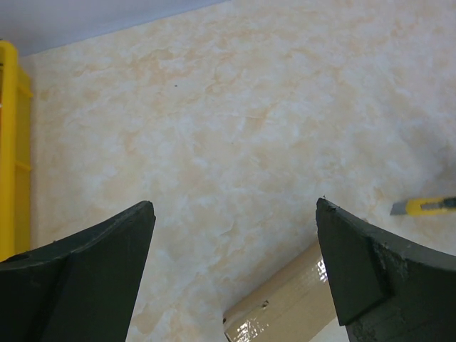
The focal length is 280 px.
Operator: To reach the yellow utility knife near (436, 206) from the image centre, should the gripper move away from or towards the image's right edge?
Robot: Towards.
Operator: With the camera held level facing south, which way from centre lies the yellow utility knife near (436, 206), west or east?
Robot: West.
